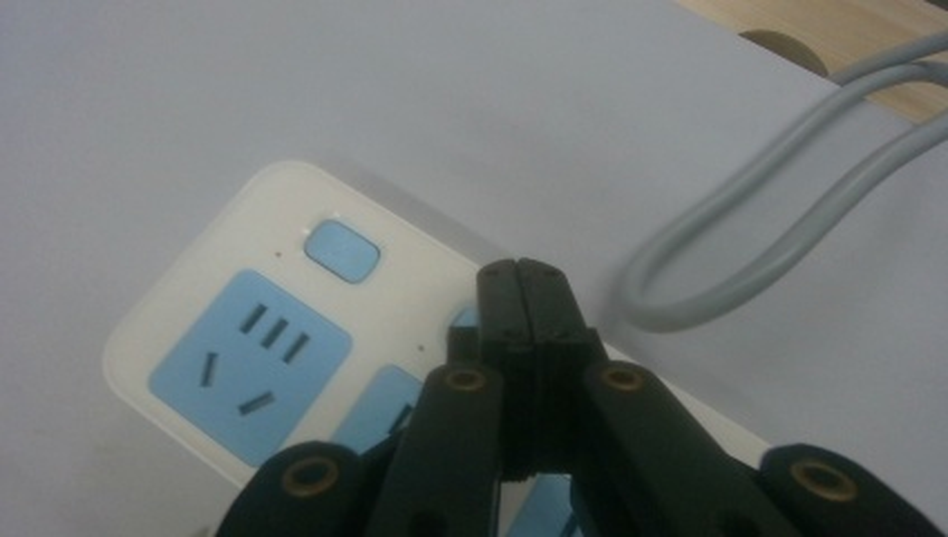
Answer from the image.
At what distance from the camera does the blue switch button at pixel x=343, y=249 appear?
(A) 12.0 centimeters (B) 25.4 centimeters
A
the blue switch button at pixel x=343, y=249 how wide
(A) 2.2 centimeters (B) 1.1 centimeters
B
How far is the power strip at pixel x=251, y=359 from me, looking through this camera?
(A) 11.0 centimeters (B) 22.5 centimeters (C) 32.1 centimeters (D) 15.7 centimeters
A
The blue switch button at pixel x=343, y=249, length end to end?
(A) 1.8 centimeters (B) 0.8 centimeters
A
Could you work out the distance between the blue switch button at pixel x=343, y=249 and the power strip at pixel x=251, y=359?
(A) 3.3 centimeters (B) 1.7 centimeters
A
